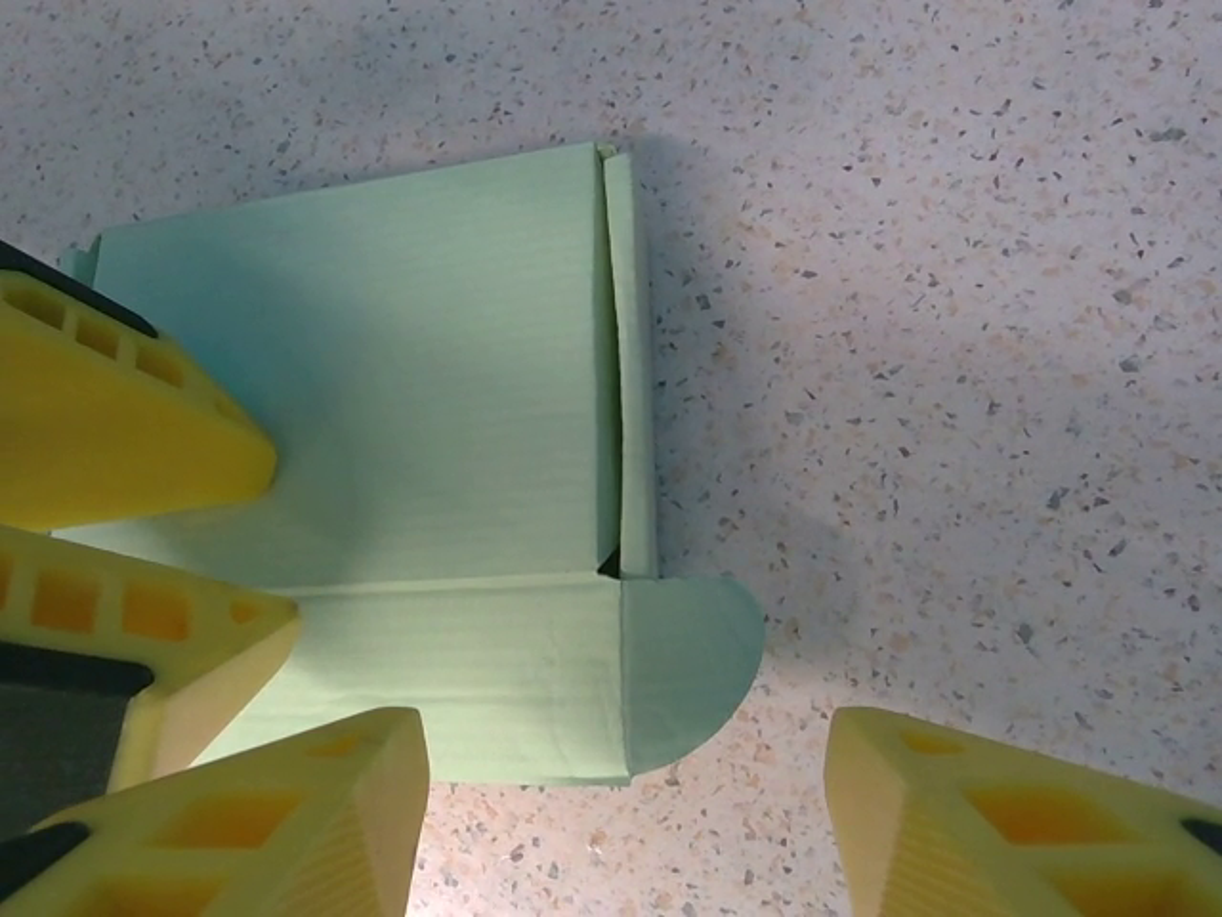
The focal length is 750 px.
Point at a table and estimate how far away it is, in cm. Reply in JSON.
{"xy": [955, 287], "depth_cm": 18.7}
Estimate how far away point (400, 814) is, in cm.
8.5
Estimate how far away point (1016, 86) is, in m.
0.195
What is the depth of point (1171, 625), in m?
0.161
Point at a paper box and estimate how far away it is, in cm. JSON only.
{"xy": [421, 440], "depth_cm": 16.3}
